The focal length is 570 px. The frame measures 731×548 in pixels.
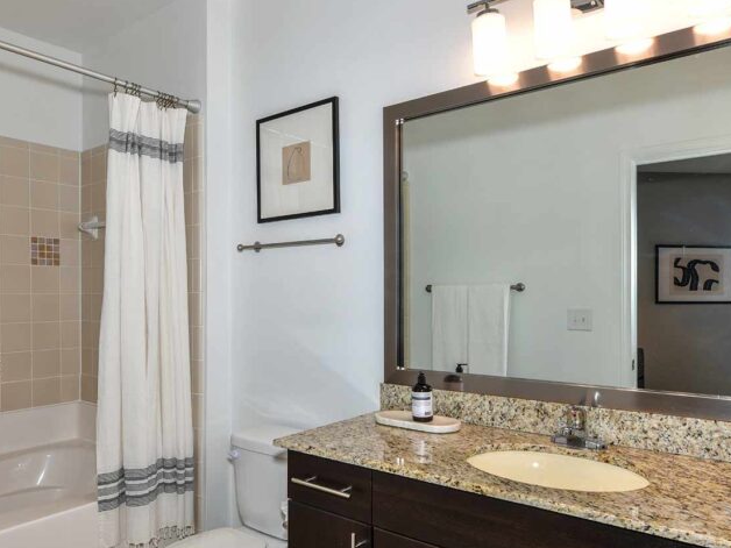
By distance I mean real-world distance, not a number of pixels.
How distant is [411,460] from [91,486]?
80.1 inches

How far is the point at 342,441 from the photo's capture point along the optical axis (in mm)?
1541

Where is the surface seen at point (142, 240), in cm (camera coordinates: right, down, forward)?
(-87, -13, 218)

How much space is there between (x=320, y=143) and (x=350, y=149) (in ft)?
0.46

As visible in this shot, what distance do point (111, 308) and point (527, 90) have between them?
1611 mm

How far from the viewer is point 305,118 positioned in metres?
2.23

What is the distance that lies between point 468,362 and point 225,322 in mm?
1140

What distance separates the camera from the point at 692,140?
1.49m

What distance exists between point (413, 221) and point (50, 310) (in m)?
2.08

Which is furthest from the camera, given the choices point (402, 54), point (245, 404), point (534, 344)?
point (245, 404)

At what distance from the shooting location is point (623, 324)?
156 cm

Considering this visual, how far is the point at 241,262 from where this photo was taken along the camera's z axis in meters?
2.45

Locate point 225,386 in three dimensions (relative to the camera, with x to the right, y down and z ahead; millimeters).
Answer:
(-616, 495, 2438)

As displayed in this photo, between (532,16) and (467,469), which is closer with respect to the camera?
(467,469)

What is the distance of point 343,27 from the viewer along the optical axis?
7.06 feet

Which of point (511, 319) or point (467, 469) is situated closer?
point (467, 469)

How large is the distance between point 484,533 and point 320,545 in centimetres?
48

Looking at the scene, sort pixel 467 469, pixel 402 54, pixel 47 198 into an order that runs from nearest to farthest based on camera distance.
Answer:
pixel 467 469 < pixel 402 54 < pixel 47 198

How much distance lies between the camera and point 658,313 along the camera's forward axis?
1504 millimetres

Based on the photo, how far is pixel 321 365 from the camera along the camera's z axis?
2162 mm

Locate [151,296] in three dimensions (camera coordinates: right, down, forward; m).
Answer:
(-0.84, 0.09, 2.20)

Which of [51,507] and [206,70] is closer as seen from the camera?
[51,507]

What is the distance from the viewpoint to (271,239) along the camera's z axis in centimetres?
234
